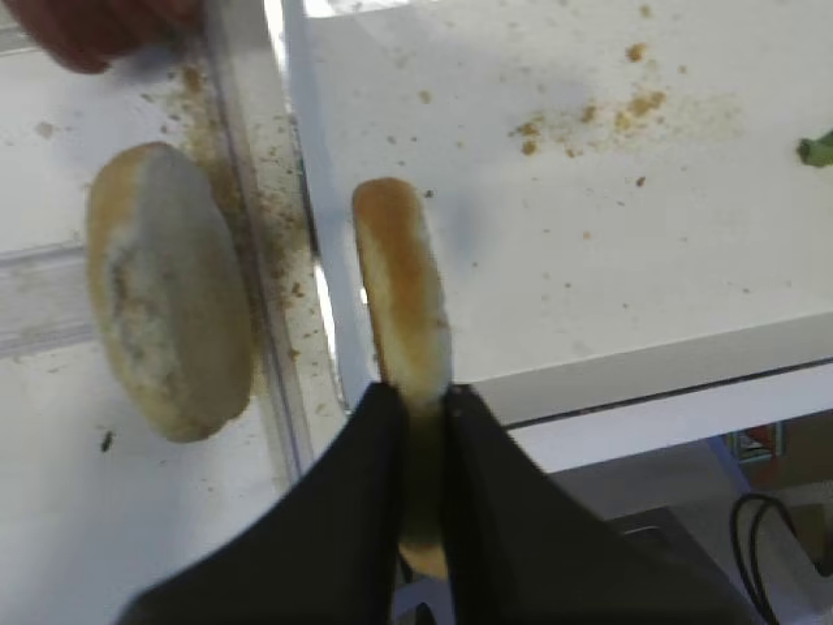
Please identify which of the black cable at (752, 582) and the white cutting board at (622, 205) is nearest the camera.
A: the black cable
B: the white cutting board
B
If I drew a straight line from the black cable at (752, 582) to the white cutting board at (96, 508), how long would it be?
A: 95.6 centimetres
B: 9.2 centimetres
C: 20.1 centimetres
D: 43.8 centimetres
D
